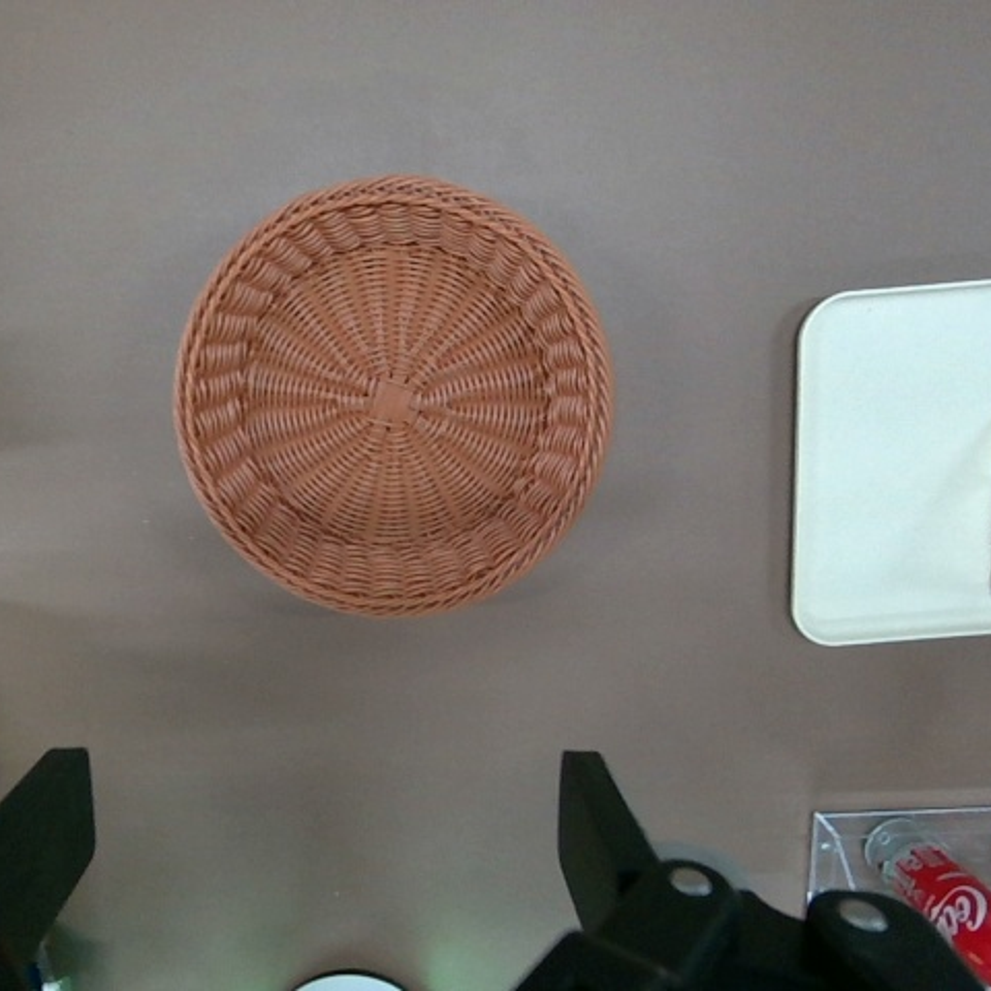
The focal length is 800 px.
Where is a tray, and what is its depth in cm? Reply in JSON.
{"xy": [892, 475], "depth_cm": 59.4}
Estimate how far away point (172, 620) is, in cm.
63.4
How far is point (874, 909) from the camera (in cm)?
9.5
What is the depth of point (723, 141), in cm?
54.7
